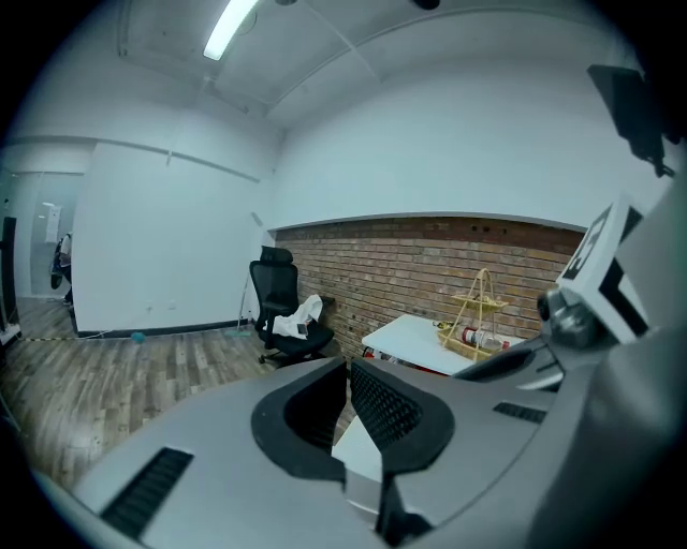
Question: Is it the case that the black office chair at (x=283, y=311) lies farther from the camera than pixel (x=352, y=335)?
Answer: no

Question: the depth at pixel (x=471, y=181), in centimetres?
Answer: Roughly 71.2cm from the viewpoint.

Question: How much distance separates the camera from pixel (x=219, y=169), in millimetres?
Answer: Pixel (x=219, y=169) sits about 1473mm away.

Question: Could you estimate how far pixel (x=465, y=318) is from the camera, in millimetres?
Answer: It's roughly 853mm from the lens.

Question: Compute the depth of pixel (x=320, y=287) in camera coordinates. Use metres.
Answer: 1.580m or so.

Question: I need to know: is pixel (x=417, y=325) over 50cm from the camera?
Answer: yes

